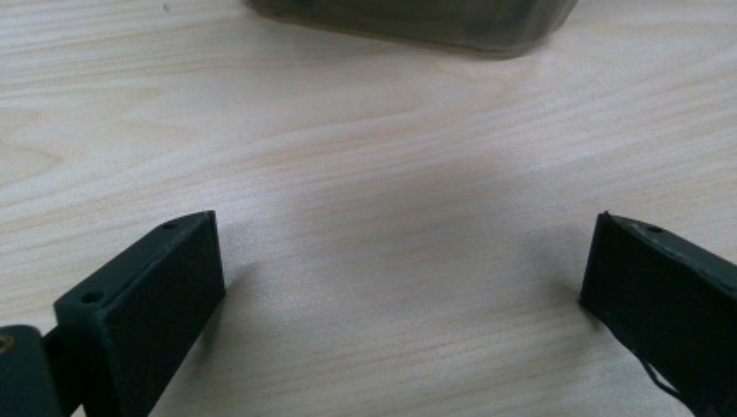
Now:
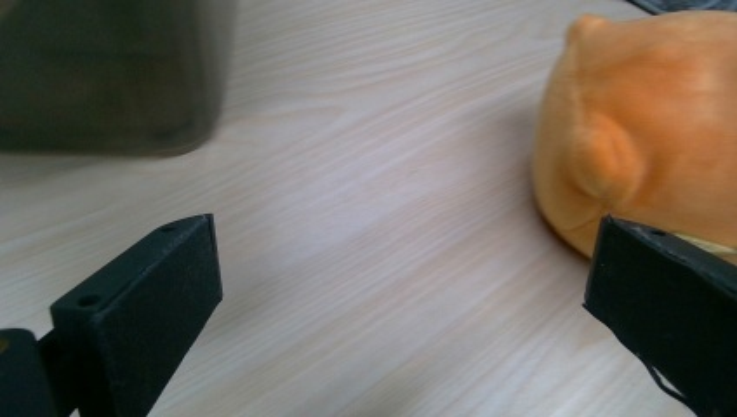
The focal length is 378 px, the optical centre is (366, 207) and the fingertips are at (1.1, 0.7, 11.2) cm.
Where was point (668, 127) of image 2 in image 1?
out of view
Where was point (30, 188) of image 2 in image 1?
[328, 69]
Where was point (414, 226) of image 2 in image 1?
out of view
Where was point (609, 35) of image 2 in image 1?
out of view
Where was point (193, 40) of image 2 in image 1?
out of view
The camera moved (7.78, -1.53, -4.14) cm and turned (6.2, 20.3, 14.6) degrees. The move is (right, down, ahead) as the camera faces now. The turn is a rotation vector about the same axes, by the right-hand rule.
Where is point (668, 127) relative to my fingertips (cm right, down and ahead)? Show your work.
Match in image 1: out of view, so can't triangulate
Depth by eye: about 15.4 cm
Right of the camera: about 12.5 cm
Down from the camera: about -3.3 cm
From the fingertips = (right, down, depth) - fingertips = (12.5, -3.3, 15.4) - (1.1, 0.7, 11.2) = (11.4, -4.0, 4.2) cm
Between the fingers? no
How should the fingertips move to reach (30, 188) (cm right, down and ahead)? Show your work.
Match in image 1: (328, 69)
Lens distortion: small
With the camera's turn undone = (328, 69) rotated by (-6.2, -20.3, -14.6) degrees = (153, 133)
Parallax in x = 153 - 30 = 123 px
Pixels from centre = 153 - 366 = -213 px
Depth = (focal length * move right - pixels from centre * move ahead) / parallax = (378 * 7.78 - (-213) * (-4.14)) / 123 = (2940.84 - 881.82) / 123 = 2059.02 / 123 = 16.7 cm
Right of the camera: about -15.1 cm
Down from the camera: about -0.9 cm
From the fingertips = (right, down, depth) - fingertips = (-15.1, -0.9, 16.7) - (1.1, 0.7, 11.2) = (-16.2, -1.6, 5.5) cm
Between the fingers? no
